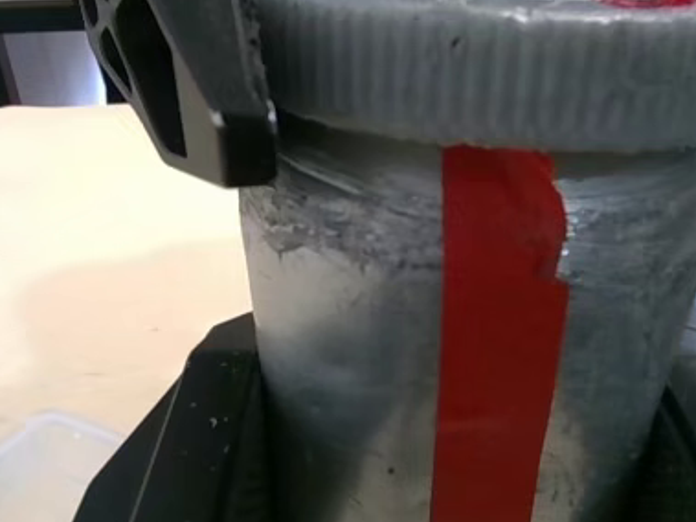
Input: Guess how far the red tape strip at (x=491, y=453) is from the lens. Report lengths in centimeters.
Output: 6.2 cm
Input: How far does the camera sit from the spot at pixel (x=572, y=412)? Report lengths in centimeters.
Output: 6.2 cm
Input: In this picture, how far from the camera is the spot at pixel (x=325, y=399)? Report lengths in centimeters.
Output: 6.6 cm
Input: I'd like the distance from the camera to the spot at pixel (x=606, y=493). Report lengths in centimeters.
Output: 6.9 cm
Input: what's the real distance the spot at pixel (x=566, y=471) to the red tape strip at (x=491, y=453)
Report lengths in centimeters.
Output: 0.8 cm
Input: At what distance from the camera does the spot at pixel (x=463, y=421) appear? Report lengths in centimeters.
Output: 6.1 cm
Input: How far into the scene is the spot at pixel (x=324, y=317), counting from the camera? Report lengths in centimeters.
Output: 6.2 cm
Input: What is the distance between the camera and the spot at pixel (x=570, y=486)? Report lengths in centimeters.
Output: 6.6 cm
